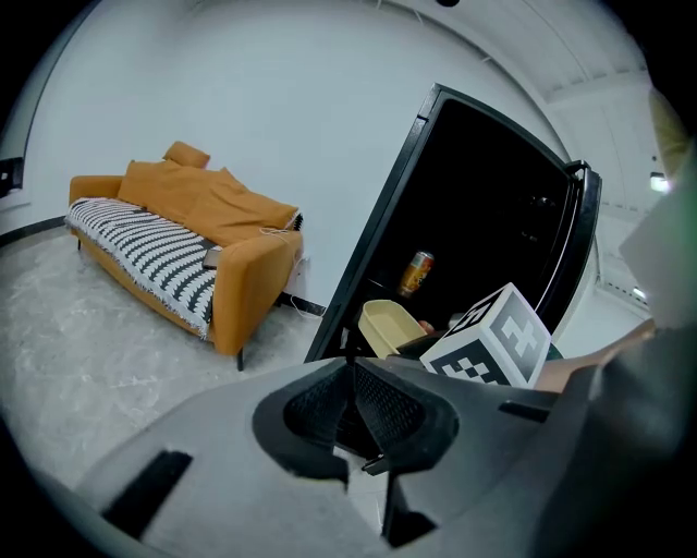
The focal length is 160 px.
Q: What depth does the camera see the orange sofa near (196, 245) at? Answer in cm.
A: About 56 cm
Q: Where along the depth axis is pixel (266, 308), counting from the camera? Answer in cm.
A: About 71 cm
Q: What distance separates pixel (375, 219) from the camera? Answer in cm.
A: About 27 cm
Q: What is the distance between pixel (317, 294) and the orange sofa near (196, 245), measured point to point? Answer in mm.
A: About 749 mm
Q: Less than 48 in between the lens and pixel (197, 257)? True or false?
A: True
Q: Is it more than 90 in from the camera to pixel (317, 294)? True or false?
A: False
